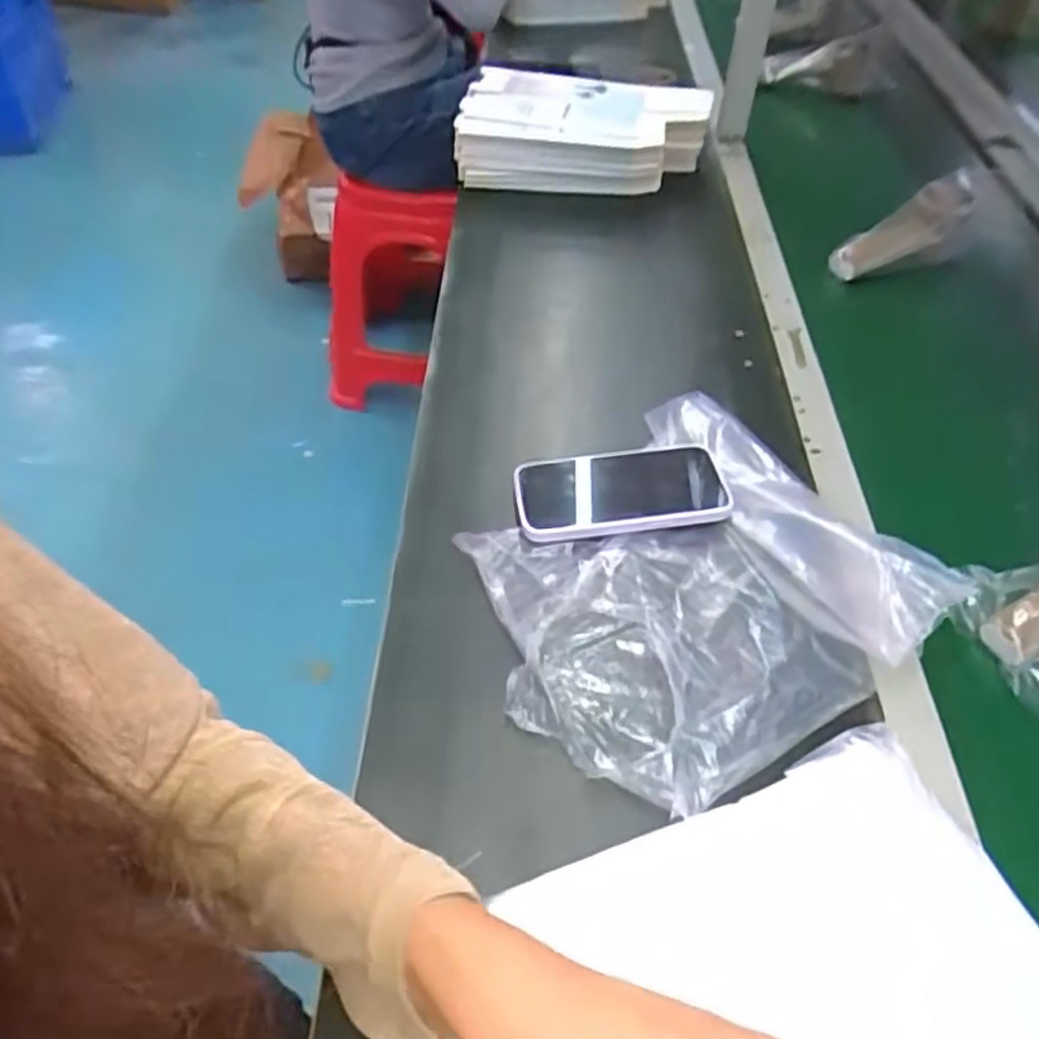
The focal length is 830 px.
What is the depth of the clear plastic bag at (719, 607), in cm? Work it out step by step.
Opposite edges: (454, 541), (974, 588)
Real size ≈ 33.5 cm
Size in pixels = sqrt((974 - 454)^2 + (588 - 541)^2) = 522 px
Depth = focal length * real size / size in pixels = 830 * 33.5 / 522 = 53.3 cm
